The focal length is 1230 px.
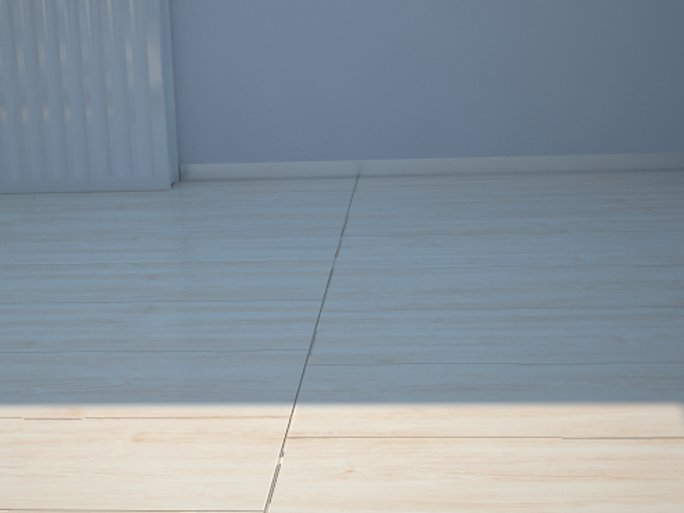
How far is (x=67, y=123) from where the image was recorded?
9.45ft

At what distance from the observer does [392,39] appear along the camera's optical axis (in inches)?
115

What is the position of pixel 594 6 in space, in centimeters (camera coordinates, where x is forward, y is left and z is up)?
(286, -59, 58)

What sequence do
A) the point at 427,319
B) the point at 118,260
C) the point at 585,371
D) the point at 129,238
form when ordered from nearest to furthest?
the point at 585,371 < the point at 427,319 < the point at 118,260 < the point at 129,238

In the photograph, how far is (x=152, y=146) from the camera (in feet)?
9.46

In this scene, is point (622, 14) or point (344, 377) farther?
point (622, 14)

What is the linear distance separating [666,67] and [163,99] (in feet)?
3.87

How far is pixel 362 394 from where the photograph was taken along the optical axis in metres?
1.55

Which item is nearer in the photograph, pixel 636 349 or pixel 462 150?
pixel 636 349

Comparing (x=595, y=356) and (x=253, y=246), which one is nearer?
(x=595, y=356)

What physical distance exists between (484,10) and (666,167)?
571mm

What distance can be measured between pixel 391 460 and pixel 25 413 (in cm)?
47

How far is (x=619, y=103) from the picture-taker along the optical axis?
292 cm

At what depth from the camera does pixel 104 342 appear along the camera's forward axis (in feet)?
5.83

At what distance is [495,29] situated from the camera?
2.89 meters

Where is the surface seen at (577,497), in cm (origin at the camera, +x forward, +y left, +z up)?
(125, -23, -24)

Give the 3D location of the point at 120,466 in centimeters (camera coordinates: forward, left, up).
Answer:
(135, 24, -23)

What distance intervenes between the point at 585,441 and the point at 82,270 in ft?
3.62

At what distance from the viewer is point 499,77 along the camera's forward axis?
2.92 m

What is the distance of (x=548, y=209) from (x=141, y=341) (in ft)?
3.55

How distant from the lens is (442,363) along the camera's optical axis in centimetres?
165

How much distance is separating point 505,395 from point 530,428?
0.36 feet

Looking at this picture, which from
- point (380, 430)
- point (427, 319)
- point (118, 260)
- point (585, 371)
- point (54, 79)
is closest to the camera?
point (380, 430)
